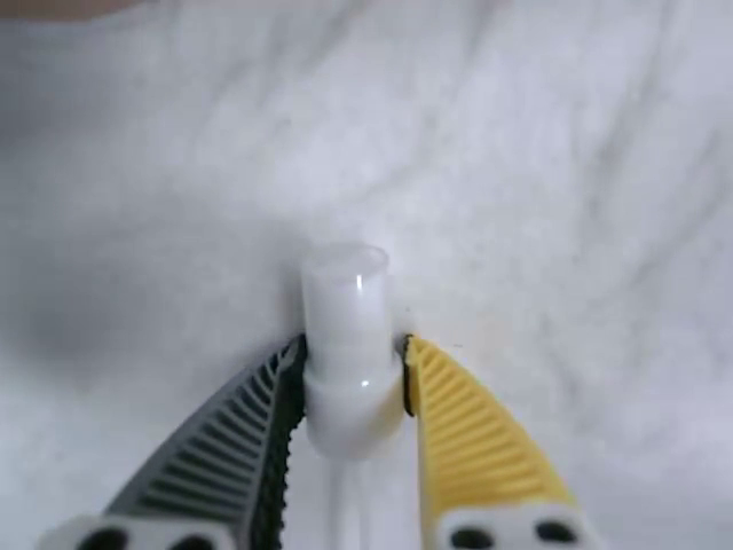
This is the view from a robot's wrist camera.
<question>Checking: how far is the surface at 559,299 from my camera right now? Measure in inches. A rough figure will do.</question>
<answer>6 inches</answer>
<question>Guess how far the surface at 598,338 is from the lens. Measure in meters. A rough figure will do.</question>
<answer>0.15 meters</answer>
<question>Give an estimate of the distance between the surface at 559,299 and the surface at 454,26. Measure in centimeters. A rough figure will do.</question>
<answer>8 centimeters</answer>
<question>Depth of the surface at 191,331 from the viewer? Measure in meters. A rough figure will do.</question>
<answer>0.14 meters</answer>
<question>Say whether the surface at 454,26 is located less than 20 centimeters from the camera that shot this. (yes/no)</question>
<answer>yes</answer>
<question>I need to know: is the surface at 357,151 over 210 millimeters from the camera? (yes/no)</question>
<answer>no</answer>
